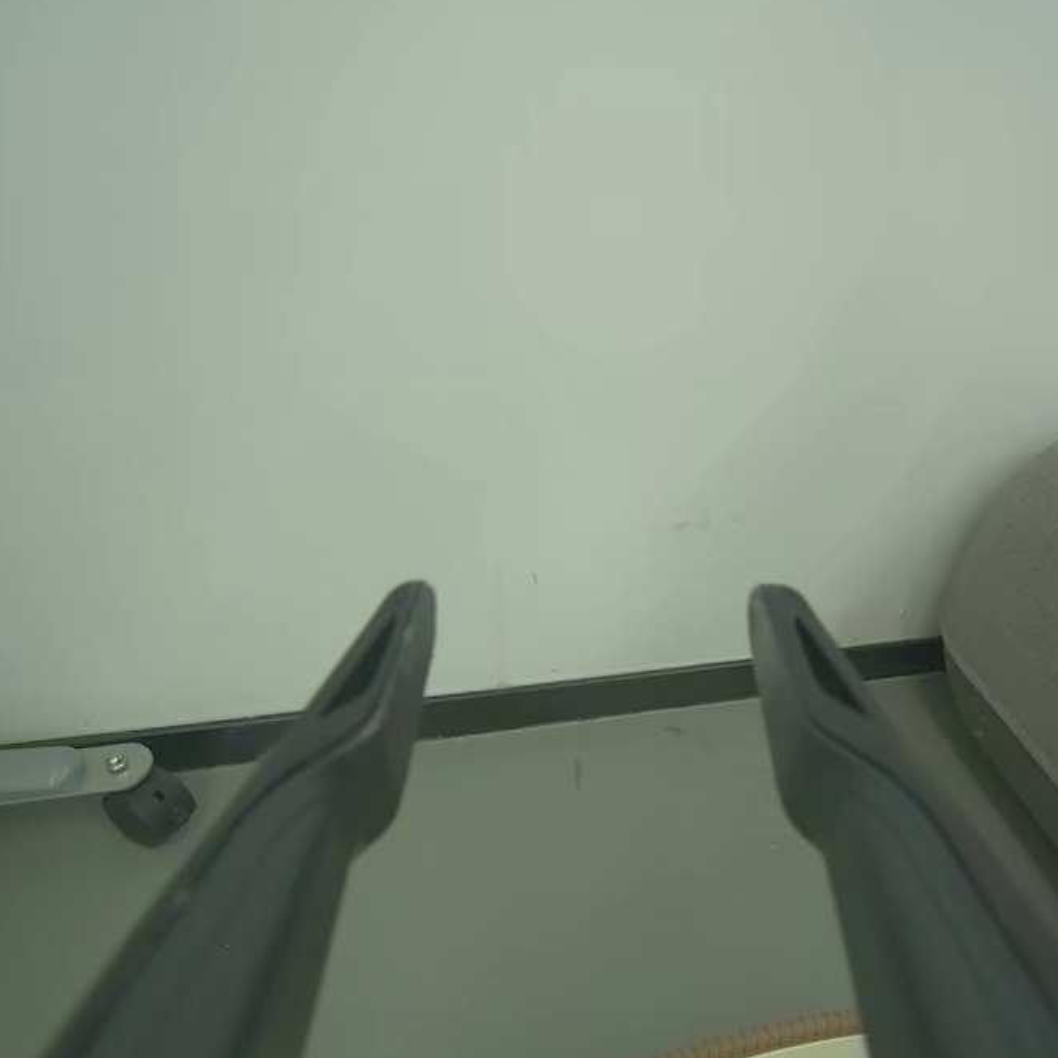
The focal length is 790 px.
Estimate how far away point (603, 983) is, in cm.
55.1
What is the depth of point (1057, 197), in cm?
53.6
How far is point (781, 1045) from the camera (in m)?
0.403
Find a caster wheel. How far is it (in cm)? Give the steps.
Location: (149, 808)
Edge pixels: (119, 829), (185, 786)
Apparent span = √((185 - 119)² + (829 - 786)²) = 79 px
True span ≈ 5.6 cm
Depth = focal length × true span / apparent span = 790 × 5.6 / 79 = 56.0 cm
